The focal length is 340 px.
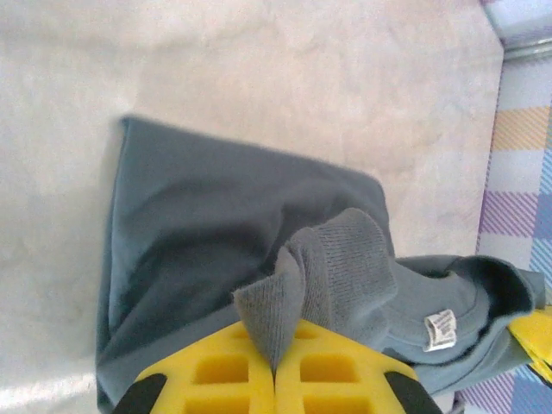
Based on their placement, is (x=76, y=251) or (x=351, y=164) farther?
(x=351, y=164)

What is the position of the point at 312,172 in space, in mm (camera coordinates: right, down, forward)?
(35, -30, 288)

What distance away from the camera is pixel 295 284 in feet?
0.268

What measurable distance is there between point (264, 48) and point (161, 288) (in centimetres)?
18.3

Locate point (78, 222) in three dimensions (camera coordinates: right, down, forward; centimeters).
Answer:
(-10.0, 0.7, 17.5)

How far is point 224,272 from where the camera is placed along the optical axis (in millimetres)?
221

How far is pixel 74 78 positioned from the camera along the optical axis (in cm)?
16.8

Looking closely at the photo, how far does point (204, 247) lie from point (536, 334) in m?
0.239

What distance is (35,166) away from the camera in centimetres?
16.0

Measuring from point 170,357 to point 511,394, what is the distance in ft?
2.630

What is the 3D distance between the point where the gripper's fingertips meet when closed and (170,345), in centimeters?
11.2

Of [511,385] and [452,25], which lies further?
[511,385]

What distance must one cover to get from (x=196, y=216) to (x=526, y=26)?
0.759 m

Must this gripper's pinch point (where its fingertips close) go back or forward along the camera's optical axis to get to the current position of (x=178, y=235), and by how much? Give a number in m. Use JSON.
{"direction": "forward", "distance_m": 0.110}

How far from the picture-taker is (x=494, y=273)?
245mm

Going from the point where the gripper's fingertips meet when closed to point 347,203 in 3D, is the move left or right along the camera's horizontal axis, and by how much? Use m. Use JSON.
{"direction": "right", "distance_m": 0.068}

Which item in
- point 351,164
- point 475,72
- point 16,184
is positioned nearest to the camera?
point 16,184

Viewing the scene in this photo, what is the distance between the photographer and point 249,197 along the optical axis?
23.7cm

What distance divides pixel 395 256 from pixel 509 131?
1.621 feet

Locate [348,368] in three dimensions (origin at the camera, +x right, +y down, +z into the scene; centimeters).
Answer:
(1.6, 3.3, 6.9)

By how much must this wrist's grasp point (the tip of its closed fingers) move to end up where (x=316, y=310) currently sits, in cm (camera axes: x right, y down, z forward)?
(1.3, -0.4, 1.0)

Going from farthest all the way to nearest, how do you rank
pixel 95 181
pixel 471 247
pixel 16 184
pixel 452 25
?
pixel 471 247
pixel 452 25
pixel 95 181
pixel 16 184

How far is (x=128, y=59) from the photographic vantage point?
0.607 feet

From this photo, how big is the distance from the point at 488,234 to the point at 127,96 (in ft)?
2.453

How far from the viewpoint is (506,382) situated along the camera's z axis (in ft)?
2.095

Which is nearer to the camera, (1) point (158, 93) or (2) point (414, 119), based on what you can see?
(1) point (158, 93)

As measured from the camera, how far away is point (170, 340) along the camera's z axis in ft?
0.605
